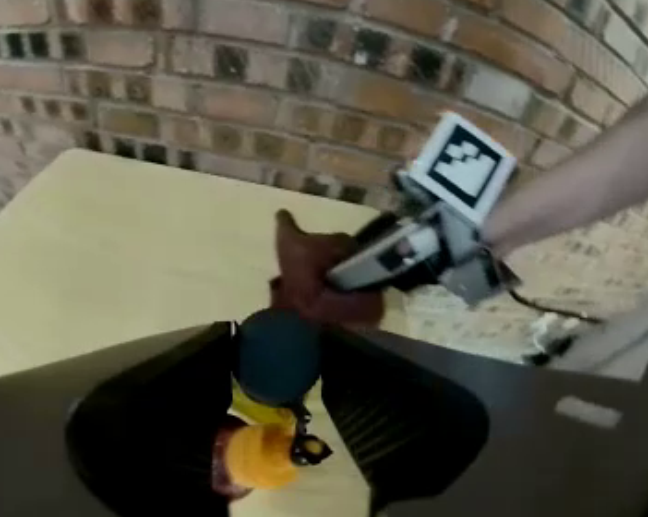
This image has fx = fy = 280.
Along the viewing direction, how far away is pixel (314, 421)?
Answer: About 28.3 centimetres
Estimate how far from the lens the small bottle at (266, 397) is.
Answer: About 10.4 centimetres
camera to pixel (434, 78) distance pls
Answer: About 32.5 centimetres
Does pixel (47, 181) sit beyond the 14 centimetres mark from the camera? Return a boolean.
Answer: True
